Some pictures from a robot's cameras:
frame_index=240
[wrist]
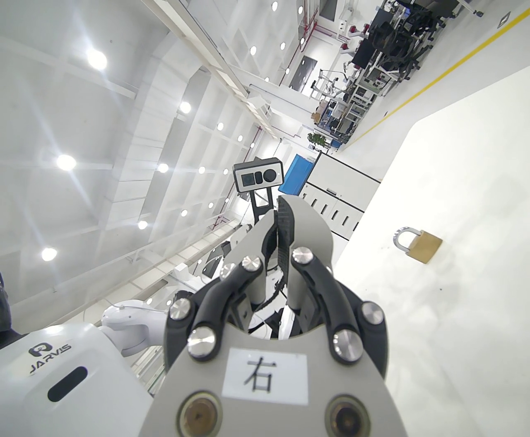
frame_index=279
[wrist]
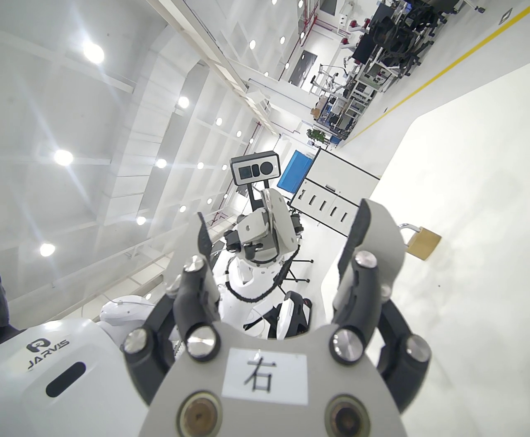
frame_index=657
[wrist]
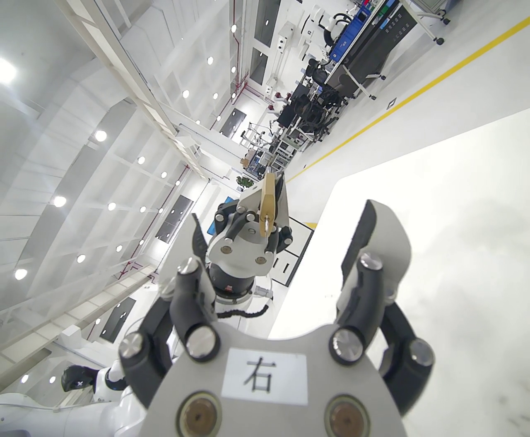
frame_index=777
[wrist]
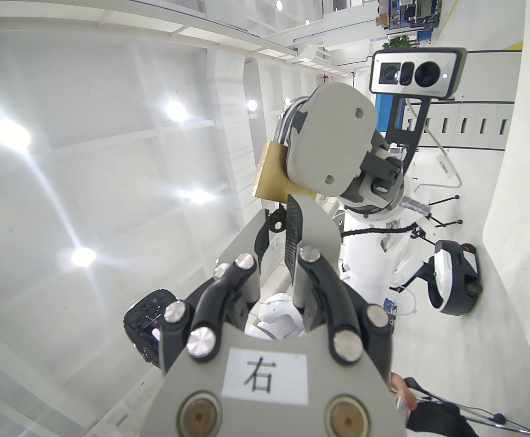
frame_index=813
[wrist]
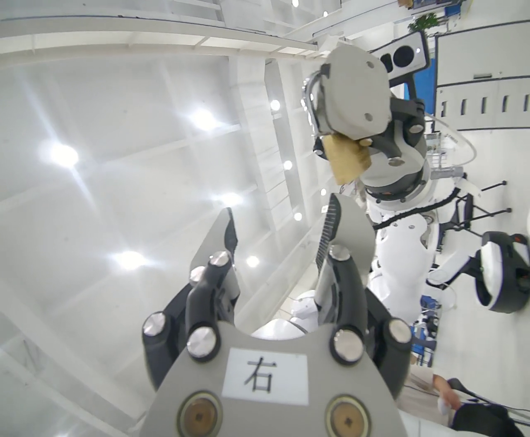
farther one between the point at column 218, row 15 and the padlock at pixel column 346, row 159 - the point at column 218, row 15
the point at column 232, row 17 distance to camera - 3.45 m
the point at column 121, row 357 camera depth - 3.13 m
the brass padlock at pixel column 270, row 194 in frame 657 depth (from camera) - 0.15 m
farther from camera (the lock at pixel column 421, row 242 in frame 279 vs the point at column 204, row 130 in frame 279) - the point at column 204, row 130 in frame 279
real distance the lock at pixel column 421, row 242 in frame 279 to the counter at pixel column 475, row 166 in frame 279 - 0.14 m
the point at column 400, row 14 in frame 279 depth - 3.30 m
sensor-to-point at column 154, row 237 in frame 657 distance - 6.10 m
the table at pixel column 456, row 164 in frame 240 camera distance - 0.33 m
